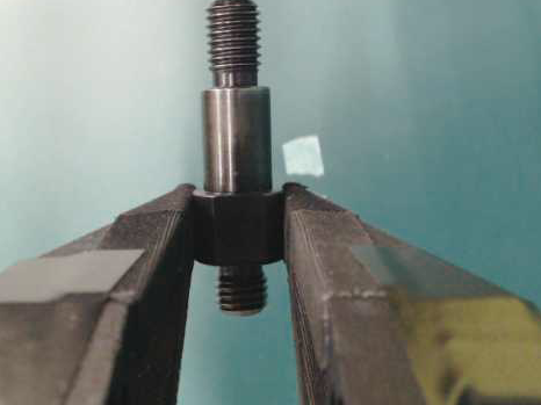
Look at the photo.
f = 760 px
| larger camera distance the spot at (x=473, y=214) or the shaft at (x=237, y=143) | the spot at (x=473, y=214) |
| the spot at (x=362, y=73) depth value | 229mm |
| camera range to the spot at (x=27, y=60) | 236mm |
